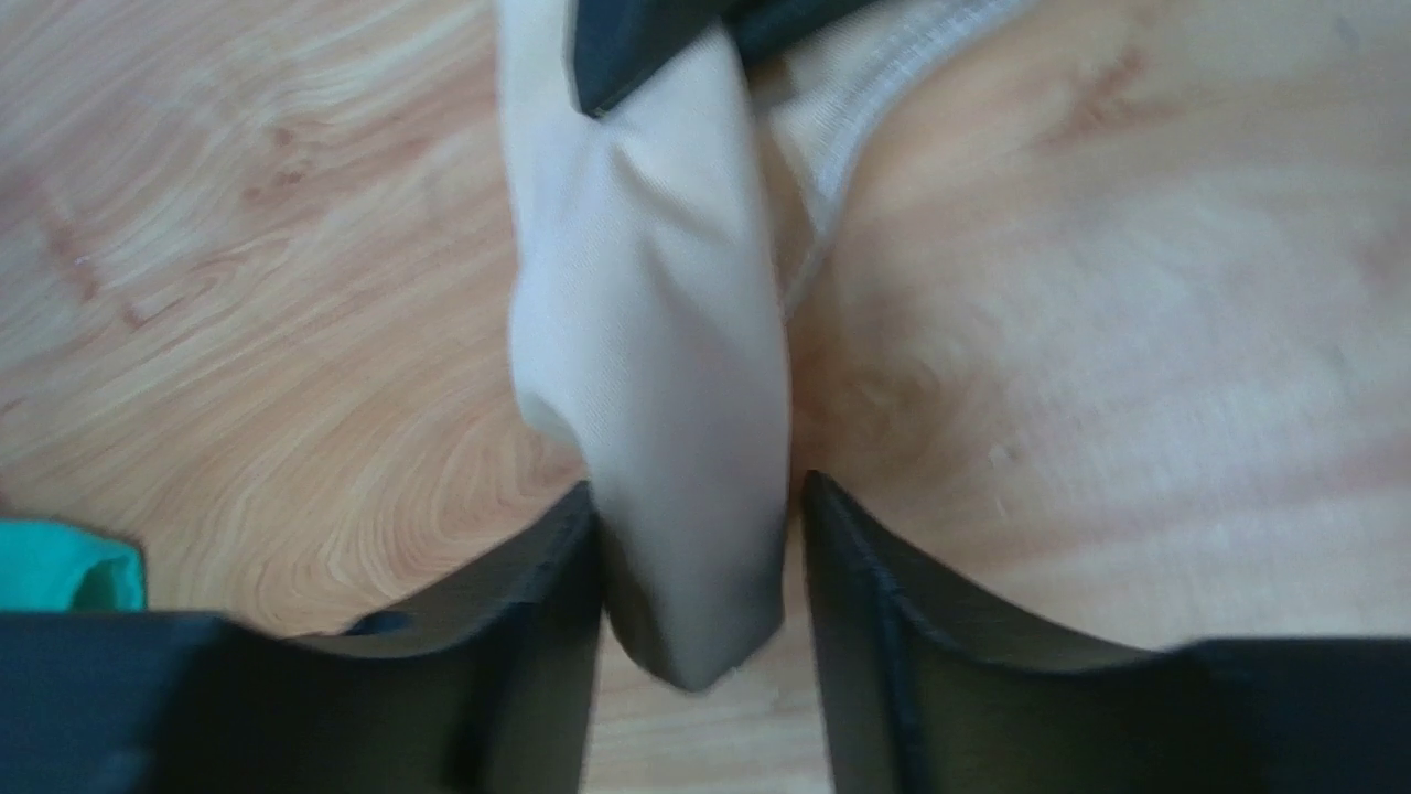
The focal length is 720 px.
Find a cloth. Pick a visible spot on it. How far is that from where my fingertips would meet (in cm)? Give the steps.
Where the fingertips would meet: pixel (712, 495), depth ≈ 14.9 cm
Cloth: pixel (648, 310), depth ≈ 12.1 cm
Forward = object depth - fingertip depth = 12.1 - 14.9 = -2.8 cm
Right of the fingertips ≈ -1.1 cm
Down from the fingertips ≈ -3.5 cm
Distance = √(forward² + right² + down²) = √((-2.8)² + (-1.1)² + (-3.5)²) = 4.6 cm
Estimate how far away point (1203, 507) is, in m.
0.131
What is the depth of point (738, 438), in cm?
12.8
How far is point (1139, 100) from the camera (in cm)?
12.8
